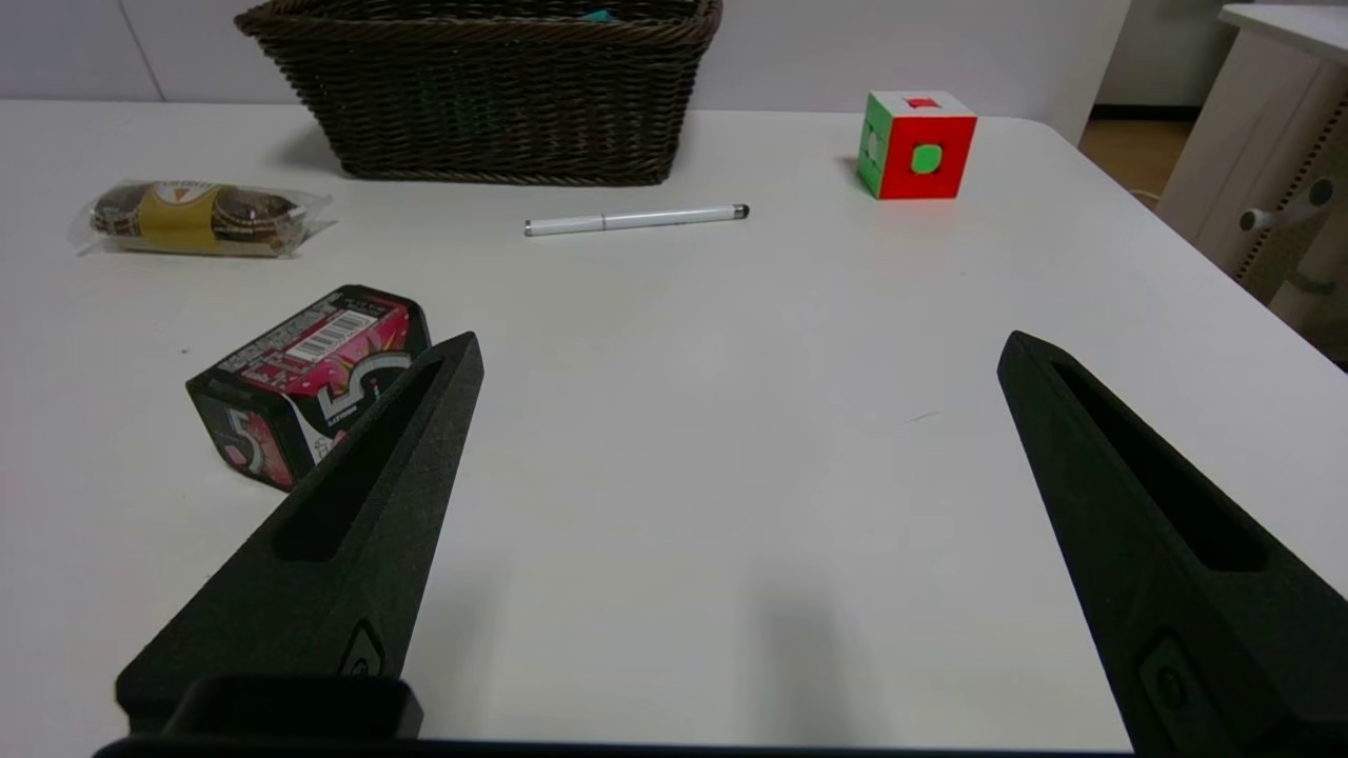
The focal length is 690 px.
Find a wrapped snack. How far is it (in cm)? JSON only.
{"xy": [195, 216], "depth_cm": 36.9}
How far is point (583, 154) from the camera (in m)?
0.457
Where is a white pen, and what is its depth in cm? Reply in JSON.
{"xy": [638, 219], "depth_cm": 42.0}
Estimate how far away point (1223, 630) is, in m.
0.071
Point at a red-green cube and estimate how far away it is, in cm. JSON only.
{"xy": [916, 145], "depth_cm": 44.3}
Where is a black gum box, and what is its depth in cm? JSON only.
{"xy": [305, 379], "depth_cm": 23.0}
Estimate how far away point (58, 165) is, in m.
0.485
